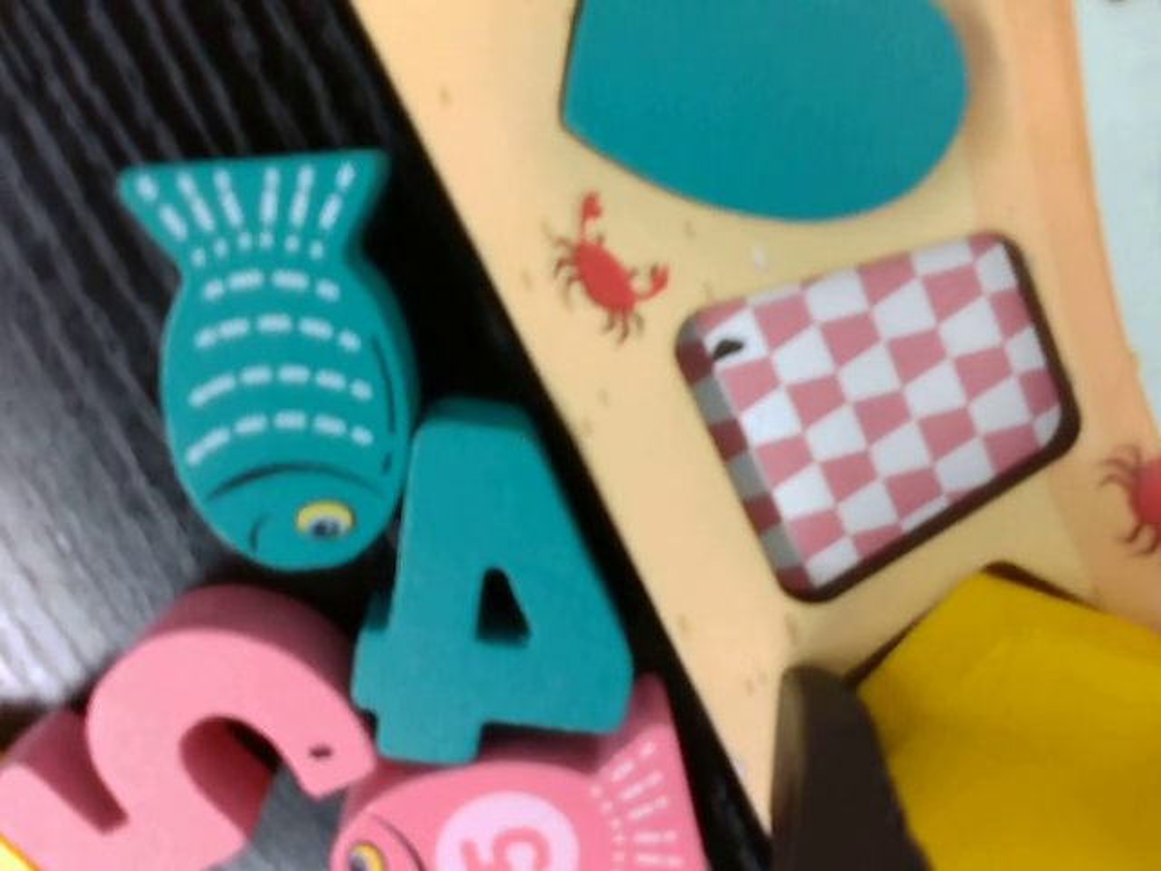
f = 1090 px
The real-world width of the teal fish at x=287, y=358 is close to 2.2 cm.
Based on the photo, the length of the teal fish at x=287, y=358 is estimated at 3.8 cm.
In camera coordinates, the teal heart at x=795, y=109 has a depth of 9.5 cm.
